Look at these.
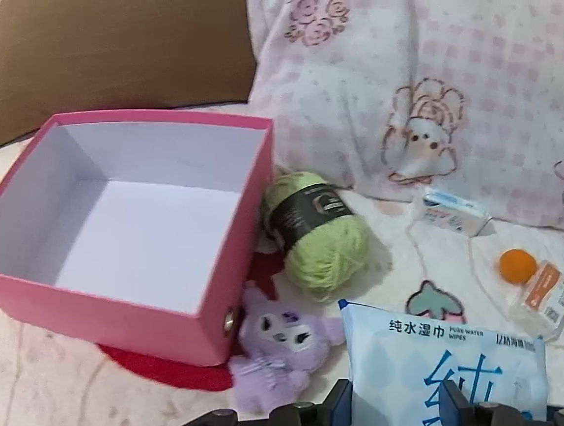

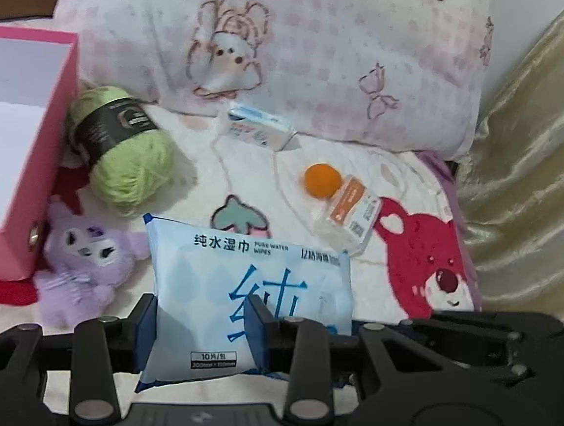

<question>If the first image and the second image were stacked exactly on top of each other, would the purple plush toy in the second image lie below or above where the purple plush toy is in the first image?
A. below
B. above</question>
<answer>B</answer>
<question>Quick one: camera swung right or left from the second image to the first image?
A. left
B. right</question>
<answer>A</answer>
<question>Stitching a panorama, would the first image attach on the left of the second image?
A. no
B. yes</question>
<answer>B</answer>
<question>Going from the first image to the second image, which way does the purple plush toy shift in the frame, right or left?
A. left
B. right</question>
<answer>A</answer>
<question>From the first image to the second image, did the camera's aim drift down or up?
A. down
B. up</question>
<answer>A</answer>
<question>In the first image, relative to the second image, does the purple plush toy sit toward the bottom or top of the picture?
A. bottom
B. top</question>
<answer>A</answer>
